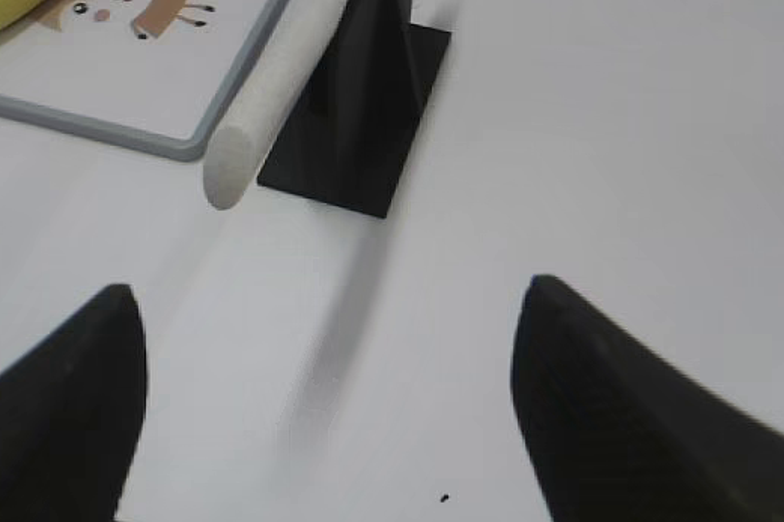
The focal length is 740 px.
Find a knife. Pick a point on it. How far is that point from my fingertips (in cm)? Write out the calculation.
Where the fingertips would meet: at (334, 340), depth ≈ 12.1 cm
Knife: at (286, 92), depth ≈ 27.5 cm
Ahead = object depth - fingertip depth = 27.5 - 12.1 = 15.4 cm
Right of the fingertips ≈ -1.9 cm
Down from the fingertips ≈ -6.0 cm
Straight-line distance = √(ahead² + right² + down²) = √(15.4² + (-1.9)² + (-6.0)²) = 16.6 cm
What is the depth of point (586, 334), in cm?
9.7
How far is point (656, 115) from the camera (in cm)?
46.0
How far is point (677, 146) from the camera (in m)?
0.45
